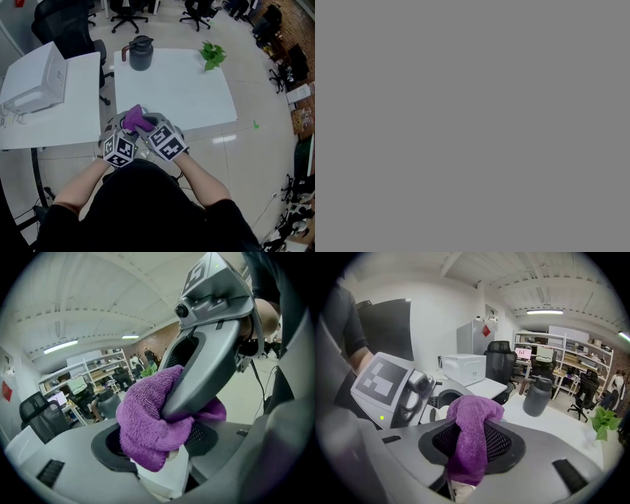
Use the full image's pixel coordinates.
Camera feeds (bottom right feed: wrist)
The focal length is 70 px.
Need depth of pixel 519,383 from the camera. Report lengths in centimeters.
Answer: about 232.2 centimeters
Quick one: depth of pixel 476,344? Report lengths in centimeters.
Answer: about 105.0 centimeters
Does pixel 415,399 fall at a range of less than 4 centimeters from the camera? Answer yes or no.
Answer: no
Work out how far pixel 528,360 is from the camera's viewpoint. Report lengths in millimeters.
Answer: about 2178 millimeters
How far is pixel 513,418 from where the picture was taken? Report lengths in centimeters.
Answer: about 34.9 centimeters
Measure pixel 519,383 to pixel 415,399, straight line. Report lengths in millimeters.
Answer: about 2779 millimeters
